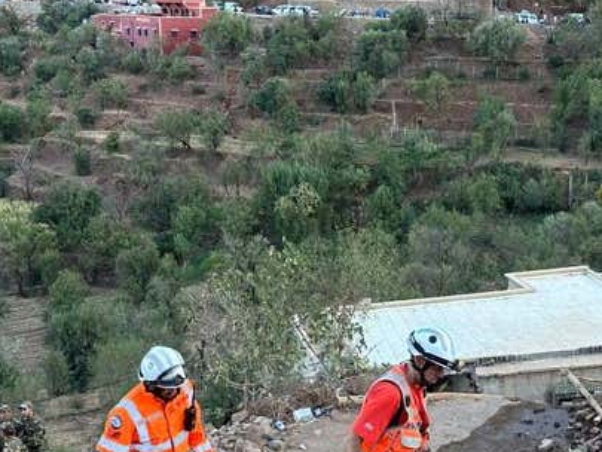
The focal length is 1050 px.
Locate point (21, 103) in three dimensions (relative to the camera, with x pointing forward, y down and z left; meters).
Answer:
(45.40, -4.97, 11.20)

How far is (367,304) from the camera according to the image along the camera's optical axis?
17000 millimetres

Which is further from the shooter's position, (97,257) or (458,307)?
(97,257)

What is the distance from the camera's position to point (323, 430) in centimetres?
1213

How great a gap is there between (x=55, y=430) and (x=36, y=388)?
16.4ft

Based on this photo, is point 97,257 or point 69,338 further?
point 97,257

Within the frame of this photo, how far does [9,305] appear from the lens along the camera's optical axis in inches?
1257

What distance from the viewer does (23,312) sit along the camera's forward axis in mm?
31255

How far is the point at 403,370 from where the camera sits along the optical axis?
5.23m

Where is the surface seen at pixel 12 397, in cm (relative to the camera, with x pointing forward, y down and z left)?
(2151, 337, 554)

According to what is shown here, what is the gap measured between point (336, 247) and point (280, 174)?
11736 millimetres

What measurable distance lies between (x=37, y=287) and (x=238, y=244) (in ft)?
29.7

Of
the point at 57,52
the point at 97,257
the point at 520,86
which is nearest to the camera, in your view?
the point at 97,257

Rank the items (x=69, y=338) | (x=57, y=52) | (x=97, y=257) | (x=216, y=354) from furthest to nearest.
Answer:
(x=57, y=52) > (x=97, y=257) > (x=69, y=338) > (x=216, y=354)

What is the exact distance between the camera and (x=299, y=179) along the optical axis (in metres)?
33.3

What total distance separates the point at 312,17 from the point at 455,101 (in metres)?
8.63

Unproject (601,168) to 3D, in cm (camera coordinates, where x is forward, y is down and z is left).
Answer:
(3425, -196, -1007)

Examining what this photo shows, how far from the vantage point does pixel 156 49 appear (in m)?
46.3

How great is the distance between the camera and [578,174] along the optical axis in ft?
112

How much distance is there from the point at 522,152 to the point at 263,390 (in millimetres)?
24922

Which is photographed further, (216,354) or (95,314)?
(95,314)

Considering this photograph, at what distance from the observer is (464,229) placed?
28.7 m

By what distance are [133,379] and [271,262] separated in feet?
22.0
